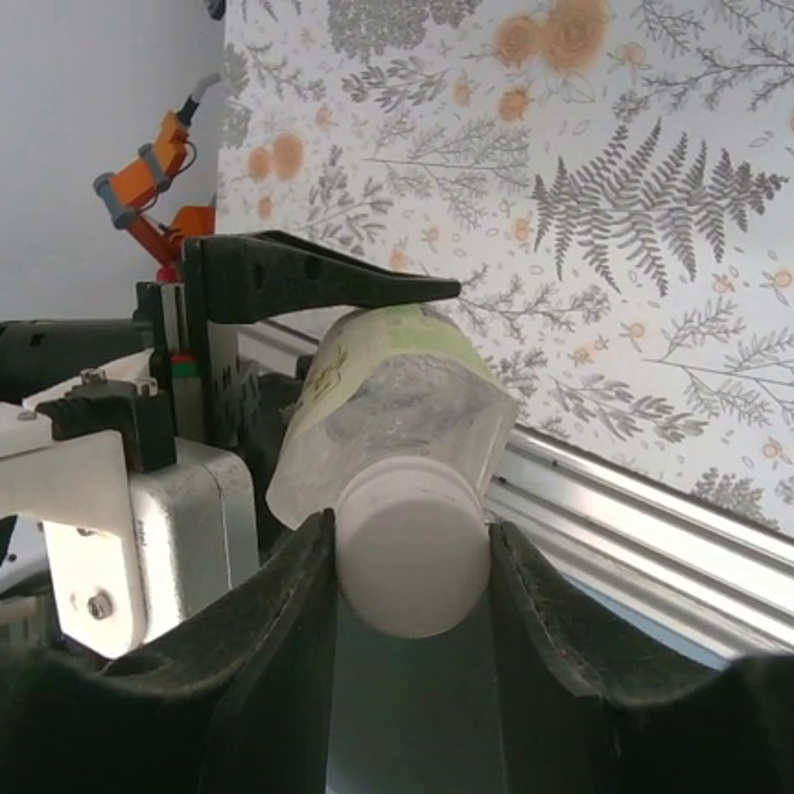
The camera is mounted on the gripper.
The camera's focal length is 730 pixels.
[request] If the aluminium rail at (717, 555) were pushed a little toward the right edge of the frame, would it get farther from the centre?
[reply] yes
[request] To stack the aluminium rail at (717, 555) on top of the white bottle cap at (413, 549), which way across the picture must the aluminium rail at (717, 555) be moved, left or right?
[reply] left
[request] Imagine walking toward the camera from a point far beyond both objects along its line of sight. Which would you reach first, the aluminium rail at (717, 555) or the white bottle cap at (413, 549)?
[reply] the aluminium rail
